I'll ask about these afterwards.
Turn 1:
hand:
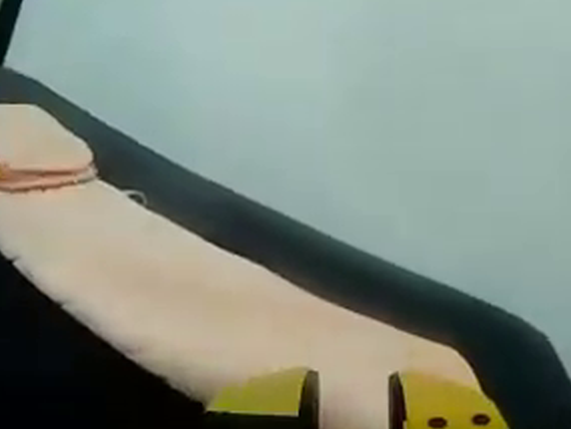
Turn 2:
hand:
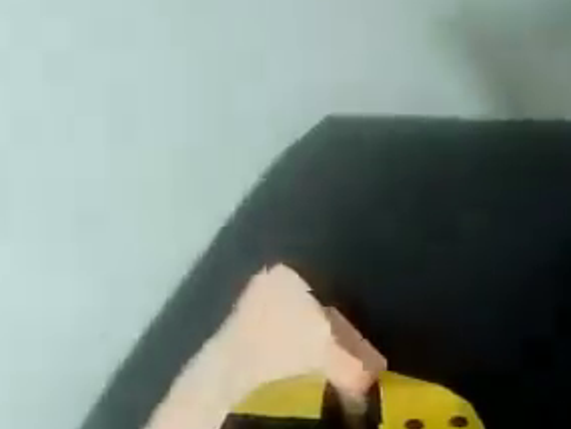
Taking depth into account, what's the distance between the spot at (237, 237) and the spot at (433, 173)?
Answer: Straight line: 250 millimetres.
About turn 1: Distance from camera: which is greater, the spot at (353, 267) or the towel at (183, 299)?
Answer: The spot at (353, 267) lies farther out.
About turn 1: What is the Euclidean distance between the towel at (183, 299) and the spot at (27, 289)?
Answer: About 95 millimetres apart.
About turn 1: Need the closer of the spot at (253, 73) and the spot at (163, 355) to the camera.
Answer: The spot at (163, 355).
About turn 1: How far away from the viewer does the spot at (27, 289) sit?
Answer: It's 201 millimetres away.
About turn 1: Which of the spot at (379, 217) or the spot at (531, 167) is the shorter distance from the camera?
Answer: Pretty sure it's the spot at (531, 167).
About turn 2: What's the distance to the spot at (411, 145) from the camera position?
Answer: 239 millimetres.
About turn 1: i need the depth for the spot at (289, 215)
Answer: Its depth is about 588 millimetres.
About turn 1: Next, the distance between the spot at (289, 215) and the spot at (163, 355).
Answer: About 410 millimetres apart.
